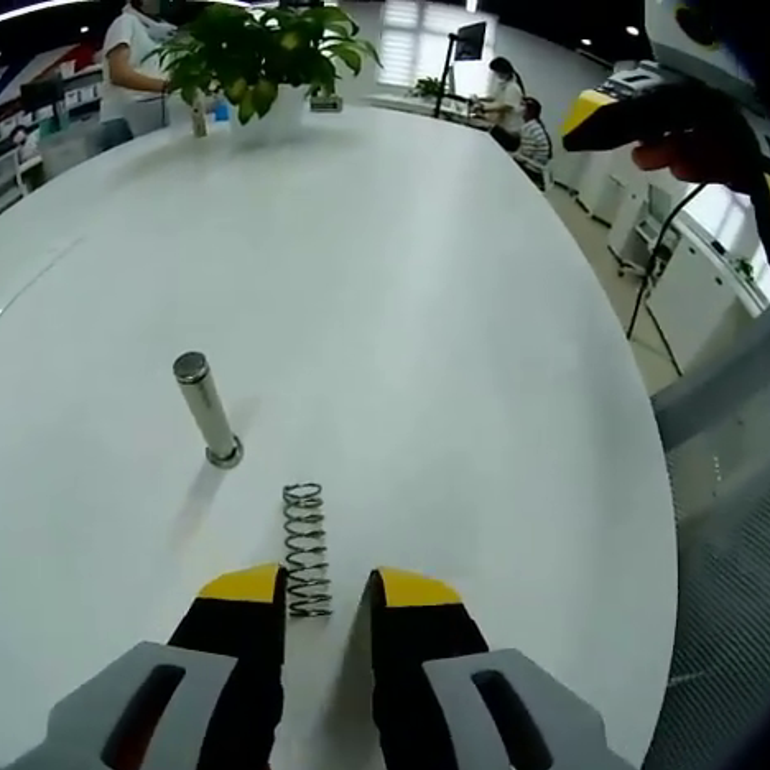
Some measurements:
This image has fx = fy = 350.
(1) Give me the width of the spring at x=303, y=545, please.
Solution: I'd say 1.7 cm.
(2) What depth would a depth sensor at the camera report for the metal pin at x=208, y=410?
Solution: Maybe 11.7 cm.
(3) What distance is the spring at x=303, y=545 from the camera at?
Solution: It's 12.8 cm away.
